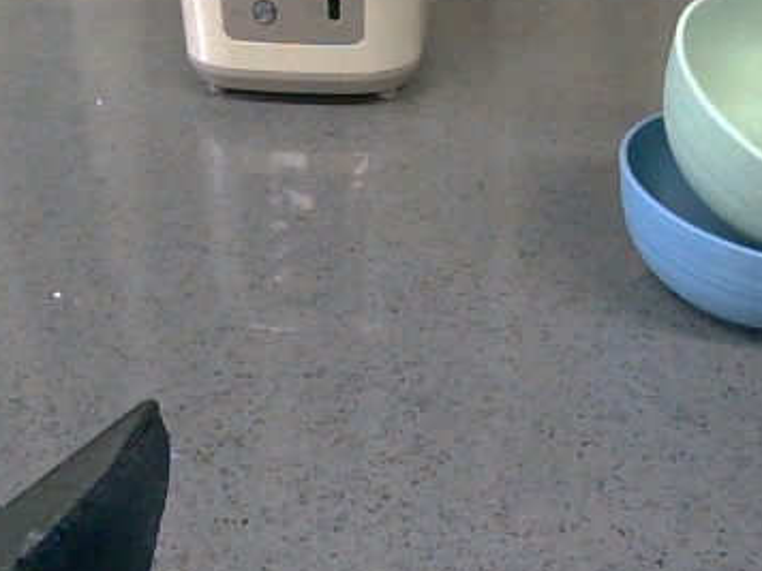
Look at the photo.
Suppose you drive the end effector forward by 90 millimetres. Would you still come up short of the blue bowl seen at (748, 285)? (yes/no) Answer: Yes
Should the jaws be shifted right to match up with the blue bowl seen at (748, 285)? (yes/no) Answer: Yes
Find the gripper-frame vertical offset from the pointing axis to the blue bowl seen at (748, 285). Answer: 100 millimetres down
